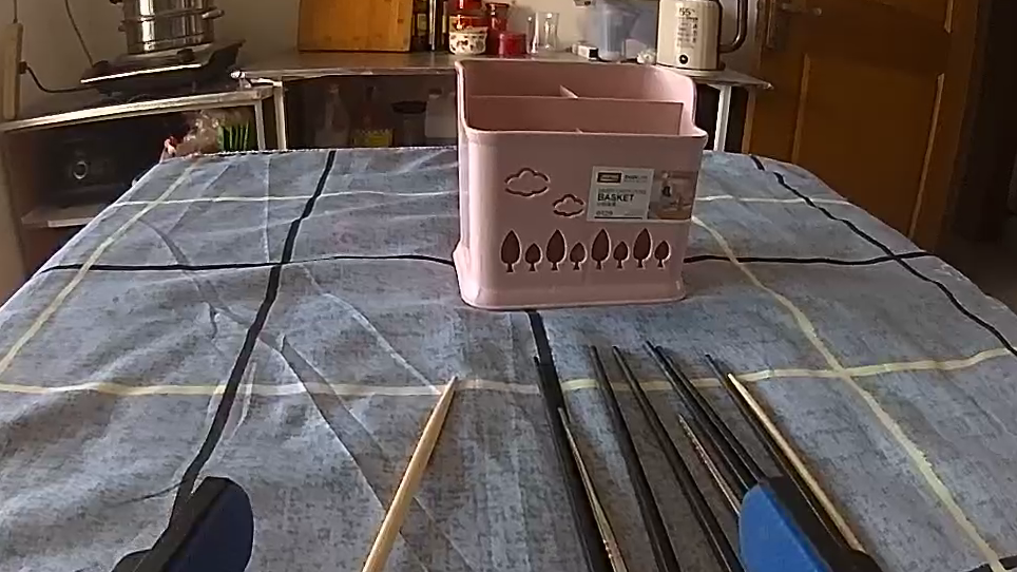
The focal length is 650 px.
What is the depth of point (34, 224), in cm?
131.8
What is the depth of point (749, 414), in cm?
29.8
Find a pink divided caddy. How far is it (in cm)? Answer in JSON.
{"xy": [579, 160], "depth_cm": 36.4}
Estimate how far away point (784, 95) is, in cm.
148.3
